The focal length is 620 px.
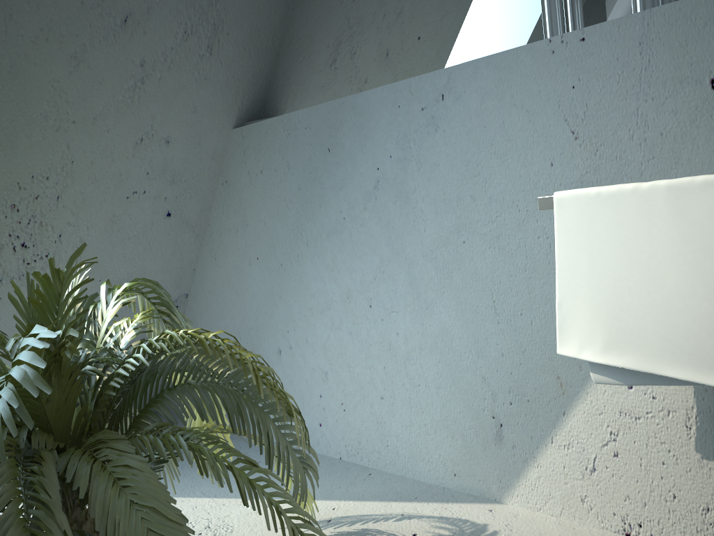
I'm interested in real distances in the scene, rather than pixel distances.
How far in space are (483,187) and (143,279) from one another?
0.89 m

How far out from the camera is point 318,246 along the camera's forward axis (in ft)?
6.90

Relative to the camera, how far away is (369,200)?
1.92 m

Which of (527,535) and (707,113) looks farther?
(527,535)

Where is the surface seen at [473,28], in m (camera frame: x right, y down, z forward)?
(0.32, -0.66, 1.71)

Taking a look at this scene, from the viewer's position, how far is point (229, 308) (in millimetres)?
2519

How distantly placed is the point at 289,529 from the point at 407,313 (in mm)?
896

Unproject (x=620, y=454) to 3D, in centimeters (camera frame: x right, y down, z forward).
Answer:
(64, 46, 151)

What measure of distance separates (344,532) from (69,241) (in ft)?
4.31

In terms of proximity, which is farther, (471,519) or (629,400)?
(471,519)

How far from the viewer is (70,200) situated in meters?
2.02

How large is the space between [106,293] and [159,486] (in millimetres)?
1506

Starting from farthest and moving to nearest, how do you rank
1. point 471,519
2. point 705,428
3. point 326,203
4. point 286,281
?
point 286,281, point 326,203, point 471,519, point 705,428

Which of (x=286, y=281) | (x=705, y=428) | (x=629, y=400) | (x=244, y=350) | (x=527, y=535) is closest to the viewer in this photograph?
(x=244, y=350)

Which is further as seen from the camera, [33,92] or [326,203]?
[326,203]

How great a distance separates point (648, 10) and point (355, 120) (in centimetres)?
86

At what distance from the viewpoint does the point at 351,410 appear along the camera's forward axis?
83.9 inches

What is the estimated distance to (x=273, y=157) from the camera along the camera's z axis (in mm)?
2180

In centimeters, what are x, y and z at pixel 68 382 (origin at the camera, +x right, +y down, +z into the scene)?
(-54, 22, 117)

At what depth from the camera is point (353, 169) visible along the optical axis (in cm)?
194

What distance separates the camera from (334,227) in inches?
80.2

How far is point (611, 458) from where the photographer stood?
1.53 metres

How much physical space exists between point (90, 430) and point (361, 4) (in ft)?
4.82
